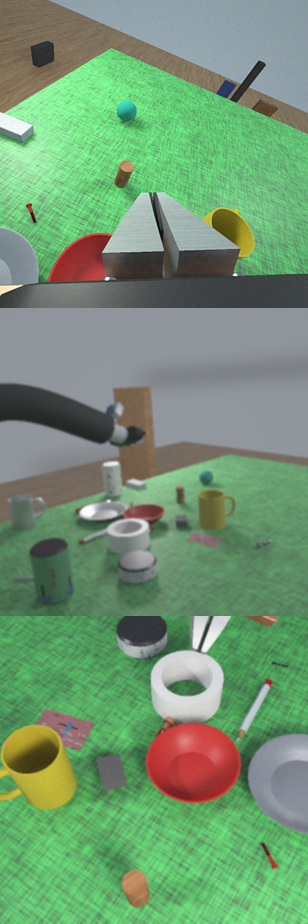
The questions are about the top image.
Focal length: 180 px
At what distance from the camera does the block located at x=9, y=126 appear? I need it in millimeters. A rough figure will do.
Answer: Roughly 353 mm.
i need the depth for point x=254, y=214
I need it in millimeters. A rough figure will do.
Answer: 465 mm.
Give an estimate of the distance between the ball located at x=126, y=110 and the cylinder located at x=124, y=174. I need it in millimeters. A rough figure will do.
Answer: Looks like 212 mm.
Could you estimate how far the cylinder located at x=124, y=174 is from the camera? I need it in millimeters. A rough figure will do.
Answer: That's 345 mm.
